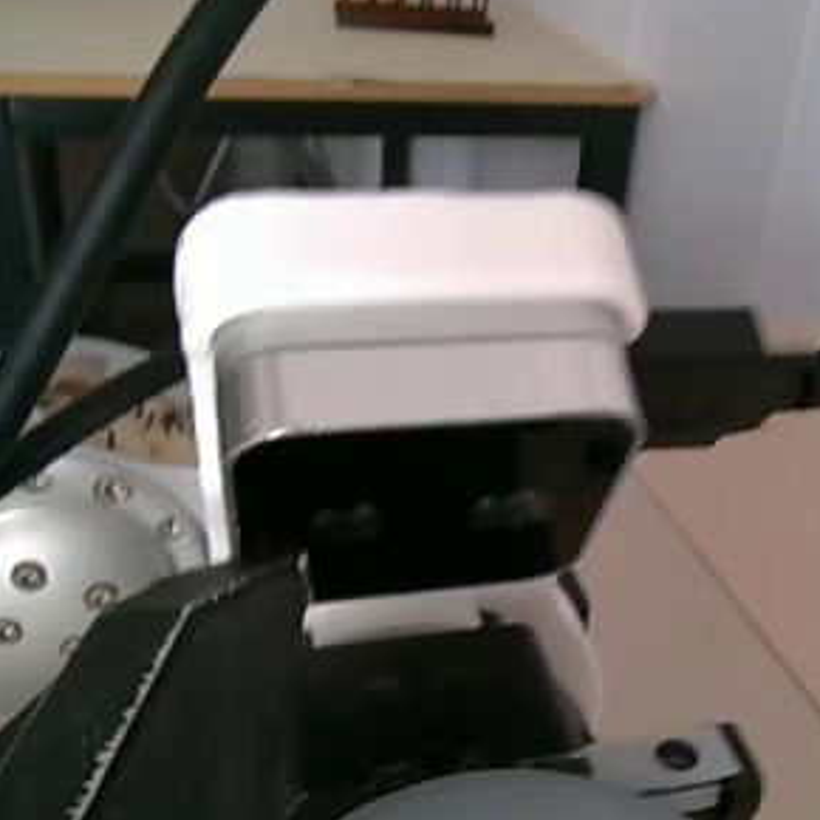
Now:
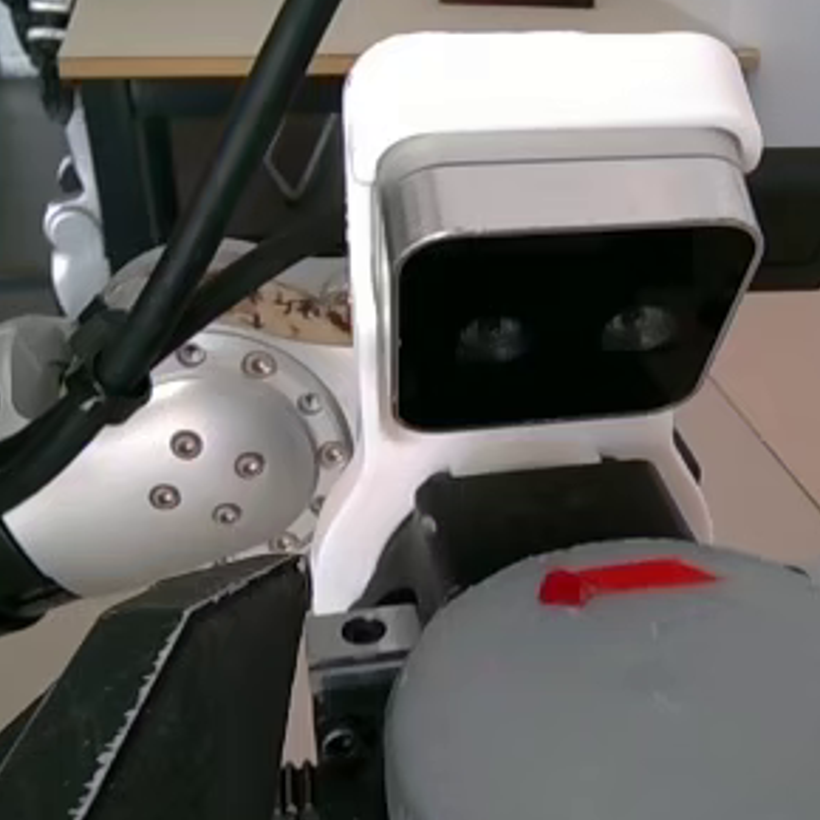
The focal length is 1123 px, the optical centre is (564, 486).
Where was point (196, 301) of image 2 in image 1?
[15, 455]
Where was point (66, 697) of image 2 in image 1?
on the gripper
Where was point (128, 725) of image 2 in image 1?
on the gripper
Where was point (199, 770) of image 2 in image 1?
on the gripper
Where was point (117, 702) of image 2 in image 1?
on the gripper
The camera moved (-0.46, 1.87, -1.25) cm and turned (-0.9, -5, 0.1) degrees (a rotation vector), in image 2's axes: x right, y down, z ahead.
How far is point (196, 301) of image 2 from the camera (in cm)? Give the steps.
Same point in image 1: (15, 455)
Lens distortion: small
Without the rotation = (15, 455) rotated by (0.9, 5, -0.1) degrees = (131, 440)
Parallax in y = 440 - 301 = 139 px
Pixels from centre = 440 - 486 = -46 px
Depth = (focal length * move down - pixels from centre * move ahead) / parallax = (1123 * 1.87 - (-46) * (-1.25)) / 139 = (2100.01 - 57.5) / 139 = 2042.51 / 139 = 14.7 cm
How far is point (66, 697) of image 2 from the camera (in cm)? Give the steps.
Same point in image 1: it moves with the camera, so can't triangulate
Depth ~ 6.8 cm
